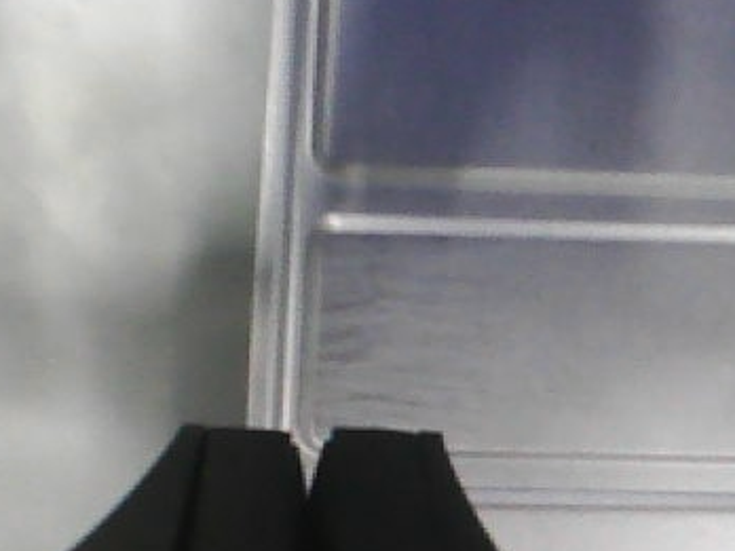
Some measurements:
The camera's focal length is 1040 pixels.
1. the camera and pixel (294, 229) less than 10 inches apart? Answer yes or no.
yes
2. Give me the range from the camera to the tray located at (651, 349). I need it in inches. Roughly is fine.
7 inches
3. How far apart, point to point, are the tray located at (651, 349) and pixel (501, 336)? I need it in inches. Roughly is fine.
1 inch
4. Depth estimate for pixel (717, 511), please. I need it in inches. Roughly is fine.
7 inches
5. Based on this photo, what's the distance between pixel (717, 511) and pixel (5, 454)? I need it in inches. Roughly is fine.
5 inches
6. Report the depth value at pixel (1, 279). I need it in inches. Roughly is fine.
7 inches
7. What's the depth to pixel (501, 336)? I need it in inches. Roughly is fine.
7 inches
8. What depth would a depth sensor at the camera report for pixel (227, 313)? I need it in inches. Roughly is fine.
7 inches
